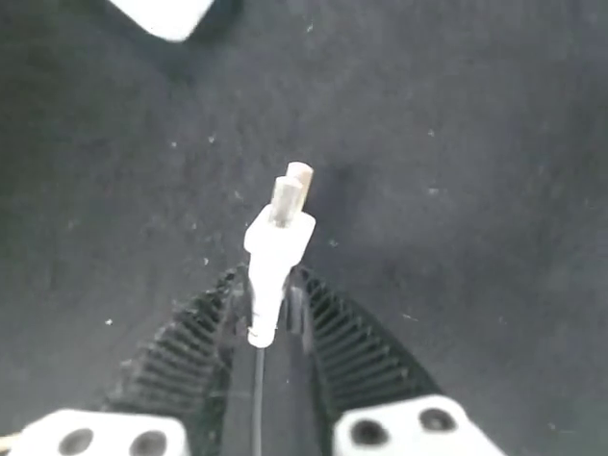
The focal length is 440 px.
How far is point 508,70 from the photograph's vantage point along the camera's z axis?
0.415 ft

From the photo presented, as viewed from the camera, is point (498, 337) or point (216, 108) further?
point (498, 337)

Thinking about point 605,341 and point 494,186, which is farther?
point 605,341

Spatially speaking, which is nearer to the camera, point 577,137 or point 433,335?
point 577,137

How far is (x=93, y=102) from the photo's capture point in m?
0.123

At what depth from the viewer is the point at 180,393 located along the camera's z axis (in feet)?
0.278

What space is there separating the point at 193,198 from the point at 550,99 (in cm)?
11.1

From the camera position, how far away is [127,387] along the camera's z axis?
0.085m

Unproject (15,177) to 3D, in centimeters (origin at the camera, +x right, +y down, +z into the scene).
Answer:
(-8.5, -1.5, 12.8)

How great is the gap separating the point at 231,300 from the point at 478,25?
0.331 ft

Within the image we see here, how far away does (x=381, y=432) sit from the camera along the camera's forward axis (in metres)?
0.076

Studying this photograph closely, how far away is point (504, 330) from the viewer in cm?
15.7

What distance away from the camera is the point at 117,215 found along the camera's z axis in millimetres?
134

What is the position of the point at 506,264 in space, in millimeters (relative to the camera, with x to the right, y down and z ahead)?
(68, 12, 148)

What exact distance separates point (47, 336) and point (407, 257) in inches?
4.84

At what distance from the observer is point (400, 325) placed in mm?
153

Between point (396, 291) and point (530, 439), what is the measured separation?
0.089 metres

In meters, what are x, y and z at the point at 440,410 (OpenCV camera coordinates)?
(0.024, 0.033, 0.079)

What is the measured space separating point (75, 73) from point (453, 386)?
16.1 cm

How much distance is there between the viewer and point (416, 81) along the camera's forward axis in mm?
126

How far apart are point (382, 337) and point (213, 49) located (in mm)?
88
